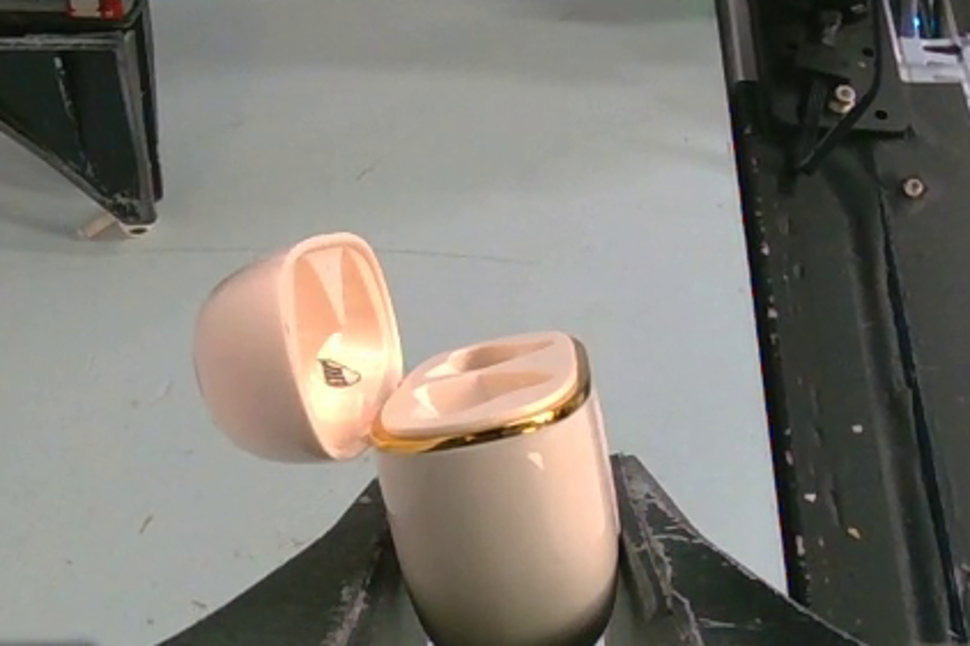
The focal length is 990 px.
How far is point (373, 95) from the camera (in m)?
0.465
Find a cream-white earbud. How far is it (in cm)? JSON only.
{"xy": [481, 433], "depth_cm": 9.1}
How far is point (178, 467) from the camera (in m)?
0.377
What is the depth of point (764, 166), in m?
0.466
